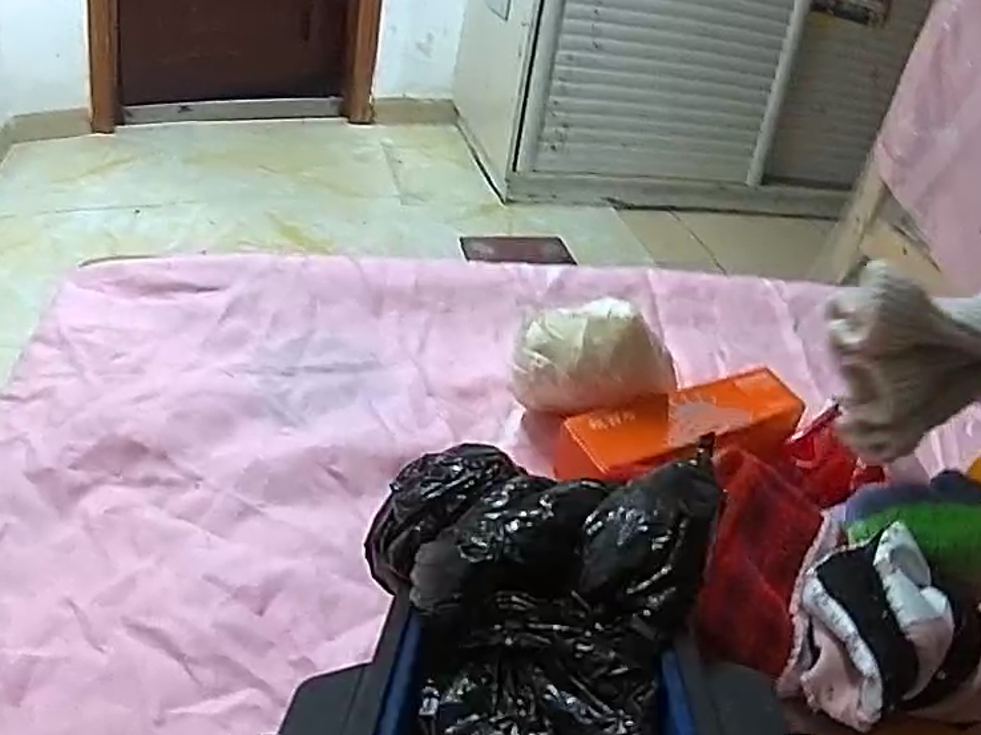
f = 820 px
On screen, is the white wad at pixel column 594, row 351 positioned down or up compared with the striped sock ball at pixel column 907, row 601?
up
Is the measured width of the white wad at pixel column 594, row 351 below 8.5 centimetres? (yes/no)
yes
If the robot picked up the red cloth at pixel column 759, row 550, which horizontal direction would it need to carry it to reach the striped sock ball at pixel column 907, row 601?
right
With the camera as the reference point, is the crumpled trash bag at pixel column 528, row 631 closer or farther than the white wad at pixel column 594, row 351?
closer
